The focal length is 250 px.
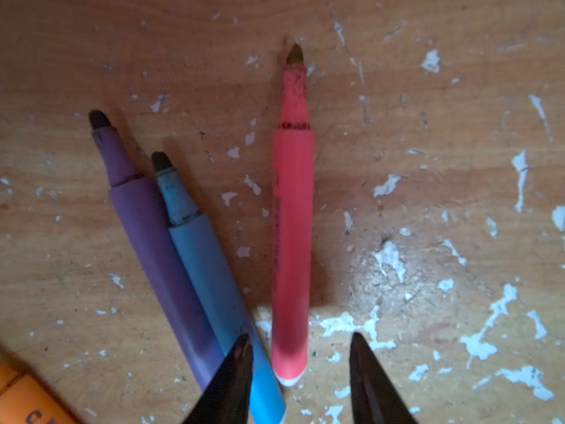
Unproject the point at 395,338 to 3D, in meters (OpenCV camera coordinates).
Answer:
(0.052, 0.054, 0.116)

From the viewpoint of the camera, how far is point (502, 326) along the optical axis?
0.110 meters

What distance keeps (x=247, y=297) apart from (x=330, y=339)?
4.2 cm

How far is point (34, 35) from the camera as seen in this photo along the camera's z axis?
96mm

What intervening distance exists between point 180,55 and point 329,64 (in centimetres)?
5.5

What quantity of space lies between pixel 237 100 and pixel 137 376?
13.1 cm

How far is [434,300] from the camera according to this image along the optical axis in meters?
0.110

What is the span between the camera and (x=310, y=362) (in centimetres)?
12.2

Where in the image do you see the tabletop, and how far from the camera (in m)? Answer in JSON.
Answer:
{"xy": [362, 292], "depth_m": 0.111}

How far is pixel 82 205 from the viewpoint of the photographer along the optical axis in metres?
0.111

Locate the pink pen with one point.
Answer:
(291, 219)

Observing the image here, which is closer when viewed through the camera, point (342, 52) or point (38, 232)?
point (342, 52)

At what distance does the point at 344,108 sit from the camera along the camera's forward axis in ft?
0.306

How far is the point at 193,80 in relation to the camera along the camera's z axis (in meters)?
0.095

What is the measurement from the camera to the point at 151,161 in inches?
4.10

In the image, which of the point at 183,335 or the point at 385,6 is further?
the point at 183,335

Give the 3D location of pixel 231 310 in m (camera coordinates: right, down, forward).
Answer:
(-0.020, 0.037, 0.107)

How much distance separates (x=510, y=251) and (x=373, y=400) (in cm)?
8.7
